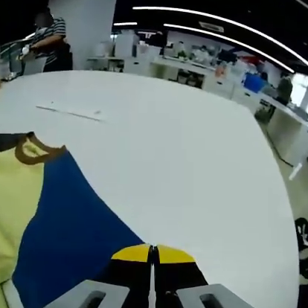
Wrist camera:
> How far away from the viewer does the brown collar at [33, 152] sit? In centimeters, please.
Somewhere near 22.2 centimeters.
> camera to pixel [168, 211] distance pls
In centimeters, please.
About 17.8 centimeters from the camera.
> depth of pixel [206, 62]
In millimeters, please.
It's 4101 millimeters away.
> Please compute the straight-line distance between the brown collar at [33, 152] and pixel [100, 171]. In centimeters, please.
It comes to 14.0 centimeters.
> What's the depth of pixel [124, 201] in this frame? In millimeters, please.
I'd say 184 millimeters.
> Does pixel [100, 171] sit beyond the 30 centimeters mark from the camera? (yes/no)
no
